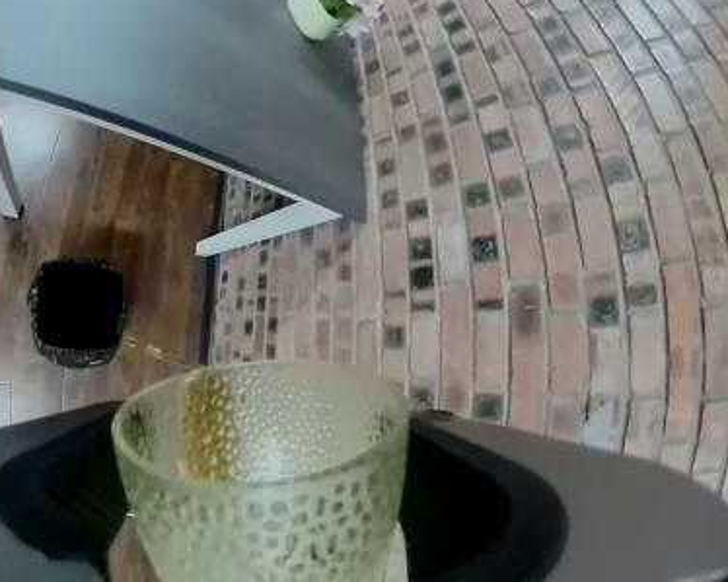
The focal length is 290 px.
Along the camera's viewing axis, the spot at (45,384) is 0.57 meters out.
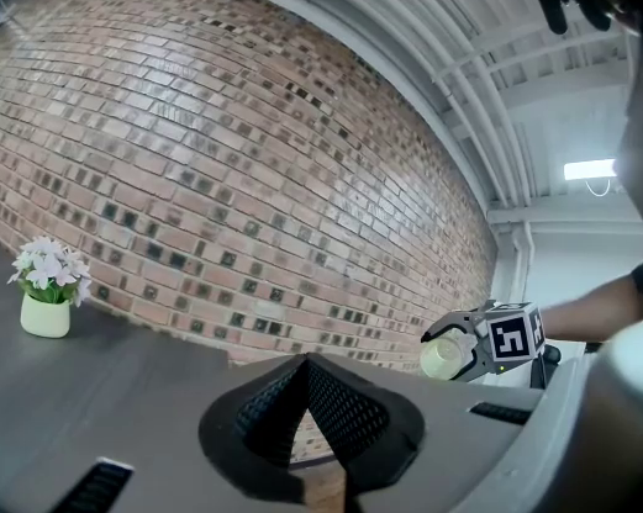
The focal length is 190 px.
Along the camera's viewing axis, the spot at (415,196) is 1.00 meters out.
